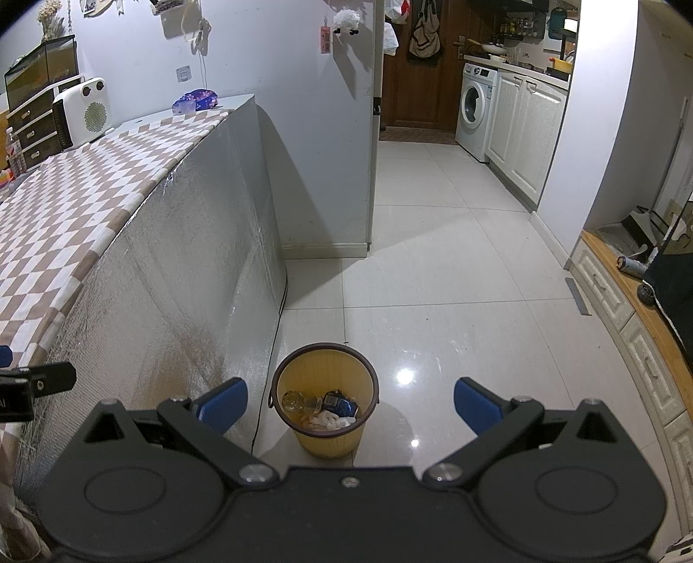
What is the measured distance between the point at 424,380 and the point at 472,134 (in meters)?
2.334

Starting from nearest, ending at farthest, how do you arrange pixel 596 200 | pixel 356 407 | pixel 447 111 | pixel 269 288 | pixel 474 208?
pixel 356 407 → pixel 269 288 → pixel 596 200 → pixel 474 208 → pixel 447 111

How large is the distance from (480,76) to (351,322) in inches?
91.63

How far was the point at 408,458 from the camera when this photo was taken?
0.852m

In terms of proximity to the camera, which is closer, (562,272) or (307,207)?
(307,207)

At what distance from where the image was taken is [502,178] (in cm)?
213.6

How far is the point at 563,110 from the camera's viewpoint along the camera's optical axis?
1.235 meters

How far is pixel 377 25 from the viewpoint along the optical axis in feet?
2.519

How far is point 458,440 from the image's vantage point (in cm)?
88.4

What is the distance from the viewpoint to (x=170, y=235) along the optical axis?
42.5 cm

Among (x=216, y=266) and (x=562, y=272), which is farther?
(x=562, y=272)

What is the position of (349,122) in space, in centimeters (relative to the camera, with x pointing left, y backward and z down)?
(1.6, -103.0, -63.9)

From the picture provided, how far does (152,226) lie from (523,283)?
57.68 inches

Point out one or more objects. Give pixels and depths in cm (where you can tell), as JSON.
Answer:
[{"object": "blue wrapper", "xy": [342, 405], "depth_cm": 89.7}, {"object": "clear bottle", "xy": [299, 402]}]

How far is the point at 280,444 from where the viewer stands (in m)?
0.871

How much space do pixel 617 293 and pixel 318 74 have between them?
4.858 ft

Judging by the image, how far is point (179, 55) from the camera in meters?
0.753

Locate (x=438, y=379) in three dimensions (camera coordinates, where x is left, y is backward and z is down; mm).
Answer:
(-284, -1036, 262)
